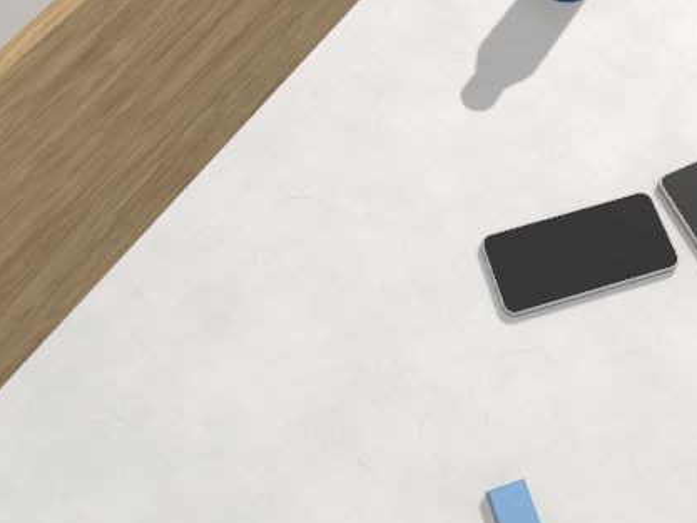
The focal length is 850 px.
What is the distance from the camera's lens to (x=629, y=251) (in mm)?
684

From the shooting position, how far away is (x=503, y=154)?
738 mm

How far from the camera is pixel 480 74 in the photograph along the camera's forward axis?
77.1 centimetres

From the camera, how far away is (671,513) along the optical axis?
0.62 meters

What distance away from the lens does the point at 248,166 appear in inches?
29.95

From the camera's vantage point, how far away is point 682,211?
0.69 metres

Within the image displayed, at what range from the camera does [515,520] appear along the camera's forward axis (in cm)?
61.7

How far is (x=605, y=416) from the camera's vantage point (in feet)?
2.12

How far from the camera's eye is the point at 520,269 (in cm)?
68.9
